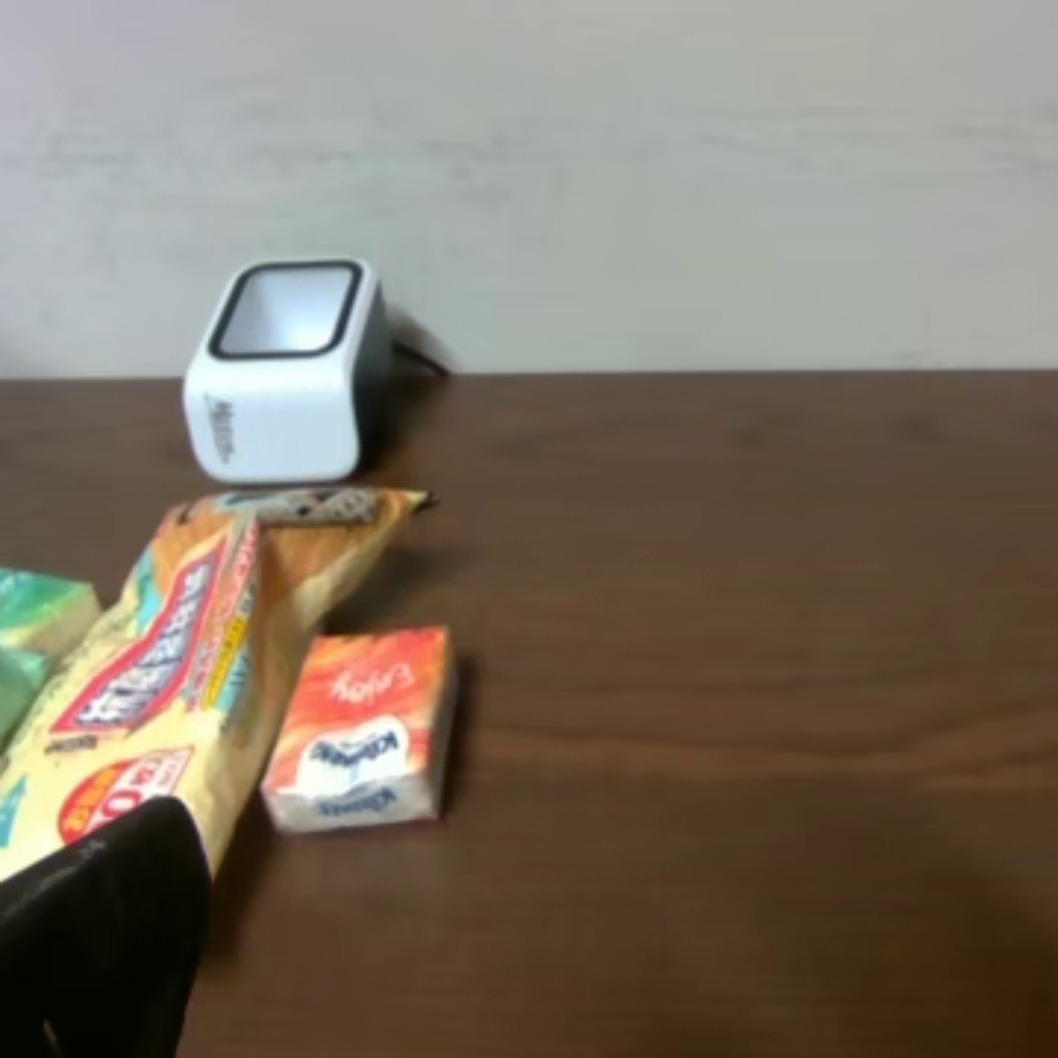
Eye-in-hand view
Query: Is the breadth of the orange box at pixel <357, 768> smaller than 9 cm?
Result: Yep
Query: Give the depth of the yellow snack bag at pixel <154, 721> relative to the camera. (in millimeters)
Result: I'd estimate 296 mm.
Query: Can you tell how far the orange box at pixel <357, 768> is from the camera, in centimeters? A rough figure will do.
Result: It's about 29 cm away.
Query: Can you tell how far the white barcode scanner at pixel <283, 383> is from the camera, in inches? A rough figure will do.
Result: It's roughly 19 in from the lens.
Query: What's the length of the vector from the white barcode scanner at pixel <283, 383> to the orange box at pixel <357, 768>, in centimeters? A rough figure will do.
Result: approx 26 cm
